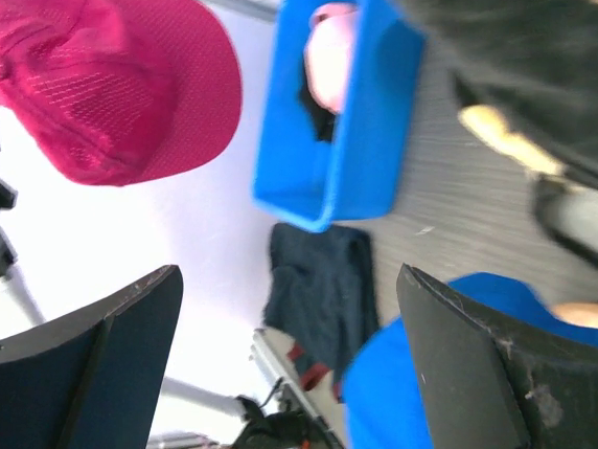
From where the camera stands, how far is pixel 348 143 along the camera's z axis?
52.1 cm

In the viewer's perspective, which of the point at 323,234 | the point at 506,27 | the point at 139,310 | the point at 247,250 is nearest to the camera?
the point at 139,310

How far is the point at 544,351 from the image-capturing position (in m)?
0.07

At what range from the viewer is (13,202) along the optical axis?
490 millimetres

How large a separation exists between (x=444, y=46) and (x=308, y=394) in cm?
67.1

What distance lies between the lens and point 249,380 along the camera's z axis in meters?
1.05

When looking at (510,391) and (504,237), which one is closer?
(510,391)

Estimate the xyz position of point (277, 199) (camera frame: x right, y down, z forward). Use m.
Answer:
(-0.039, -0.046, 0.748)

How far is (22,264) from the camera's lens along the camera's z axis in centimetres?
79.6

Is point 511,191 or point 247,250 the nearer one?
point 511,191

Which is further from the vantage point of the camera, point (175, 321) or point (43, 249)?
point (43, 249)

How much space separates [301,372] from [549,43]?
67.5cm

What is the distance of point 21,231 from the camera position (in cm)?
78.0

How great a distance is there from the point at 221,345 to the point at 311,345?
359mm

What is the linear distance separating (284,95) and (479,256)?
47.1 centimetres

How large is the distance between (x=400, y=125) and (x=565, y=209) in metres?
0.26

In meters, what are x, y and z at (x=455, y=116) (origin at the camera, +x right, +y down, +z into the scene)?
(0.196, -0.135, 0.516)

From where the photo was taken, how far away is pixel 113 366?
92mm

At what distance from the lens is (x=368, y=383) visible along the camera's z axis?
0.26 metres

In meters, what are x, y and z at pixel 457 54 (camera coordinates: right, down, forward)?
(0.107, -0.115, 0.277)

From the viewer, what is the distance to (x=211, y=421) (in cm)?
65.0

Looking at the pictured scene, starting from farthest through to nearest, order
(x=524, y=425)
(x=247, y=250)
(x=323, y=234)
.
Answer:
1. (x=247, y=250)
2. (x=323, y=234)
3. (x=524, y=425)

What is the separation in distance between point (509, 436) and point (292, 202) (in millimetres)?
661
